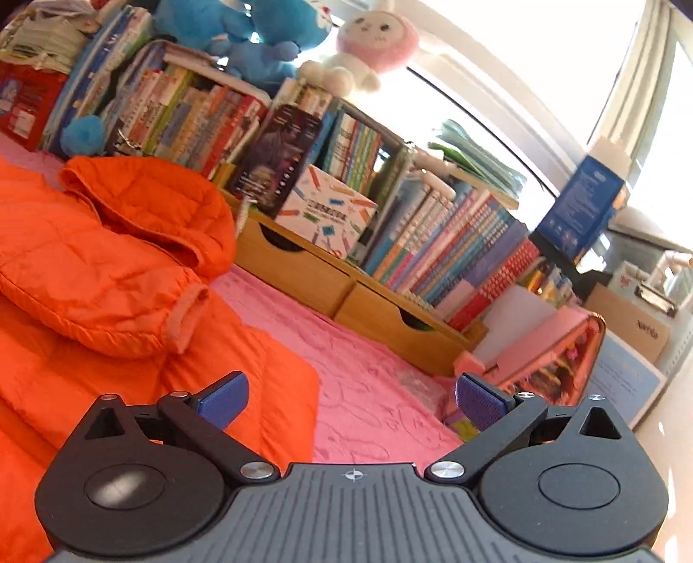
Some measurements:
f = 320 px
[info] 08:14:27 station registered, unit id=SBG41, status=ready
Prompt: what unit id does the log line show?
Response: the unit id in the log line is SBG41.

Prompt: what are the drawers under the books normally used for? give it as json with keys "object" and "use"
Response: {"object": "drawers", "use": "storing small items"}

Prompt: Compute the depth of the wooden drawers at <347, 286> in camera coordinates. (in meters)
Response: approximately 0.465 meters

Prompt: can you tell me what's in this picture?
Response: a gripper reaches toward a pink-covered surface with an orange puffy garment on it, in front of a row of books with plush toys on top by a bright window.

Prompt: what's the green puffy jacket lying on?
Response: the puffy jacket is actually orange, and it's lying on a pink surface.

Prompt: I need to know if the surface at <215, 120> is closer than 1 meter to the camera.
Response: yes

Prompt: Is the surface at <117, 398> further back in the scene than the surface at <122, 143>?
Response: no

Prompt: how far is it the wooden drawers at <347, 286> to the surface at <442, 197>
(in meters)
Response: approximately 0.195 meters

